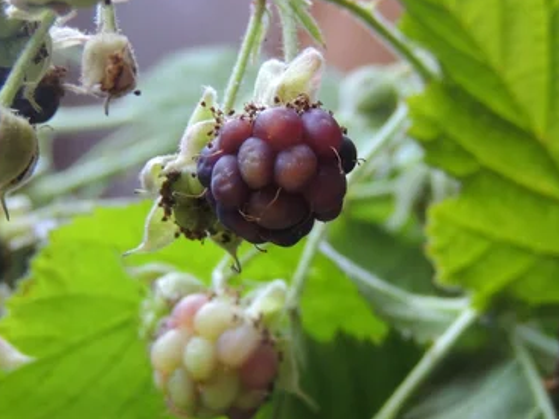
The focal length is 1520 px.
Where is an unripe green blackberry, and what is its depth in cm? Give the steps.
Pixel: (214, 358)
Edge pixels: (171, 313), (259, 406)
Apparent size = sqrt((259 - 171)**2 + (406 - 313)**2) = 128 px
Actual size ~ 1.4 cm
Depth = focal length * actual size / apparent size = 1520 * 1.4 / 128 = 16.6 cm
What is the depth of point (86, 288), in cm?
18.7
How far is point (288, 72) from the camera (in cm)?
13.6
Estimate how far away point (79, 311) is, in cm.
18.7
